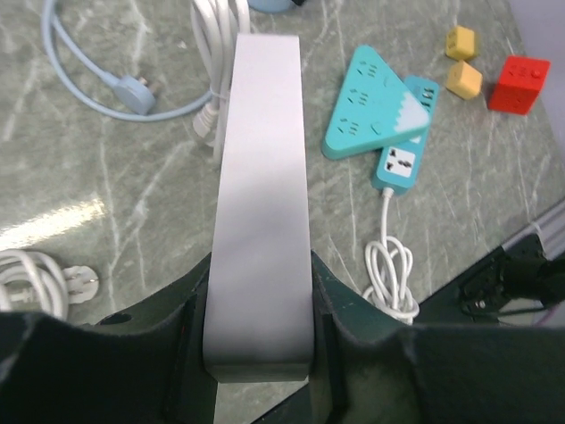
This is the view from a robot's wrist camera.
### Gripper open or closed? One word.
Closed

### Depth of point (107, 118) from the viewer? [millimeters]
roughly 349 mm

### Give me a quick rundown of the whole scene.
A dark gripper holds a long pale grey-white block over a grey marble-patterned surface. Around it are coiled white cables, a light blue cord with a plug, a teal power strip with a white cord, and a teal triangular piece. A red block and two small yellow blocks sit toward the upper right.

### depth of the strip seen at (261, 177)
[millimeters]
roughly 130 mm

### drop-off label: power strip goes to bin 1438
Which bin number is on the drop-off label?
Bin 1438

### how far is the strip seen at (261, 177) from point (260, 412) in real life
[millimeters]
roughly 351 mm

### How far is point (370, 397) from me, looking through this camera? [millimeters]
roughly 51 mm

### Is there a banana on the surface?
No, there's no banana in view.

